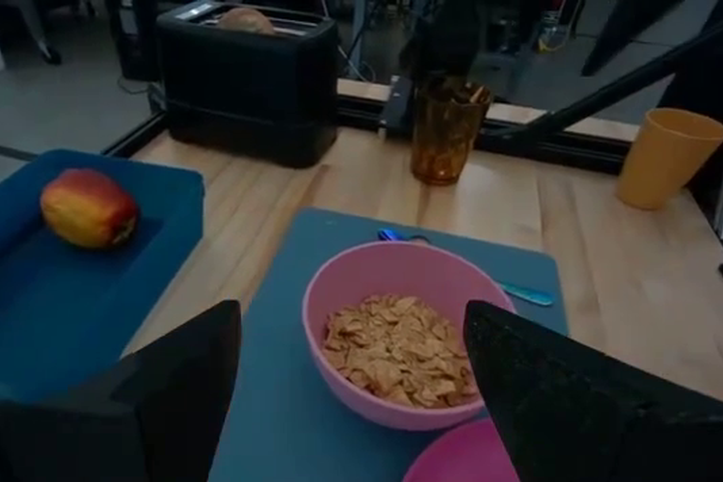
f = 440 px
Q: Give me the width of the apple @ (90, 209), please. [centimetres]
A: approx. 8 centimetres
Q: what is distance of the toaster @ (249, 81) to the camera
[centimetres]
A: approx. 54 centimetres
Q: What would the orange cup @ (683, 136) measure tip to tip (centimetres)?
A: approx. 12 centimetres
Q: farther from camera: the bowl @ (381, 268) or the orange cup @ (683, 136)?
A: the orange cup
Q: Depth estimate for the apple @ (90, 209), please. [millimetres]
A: approx. 412 millimetres
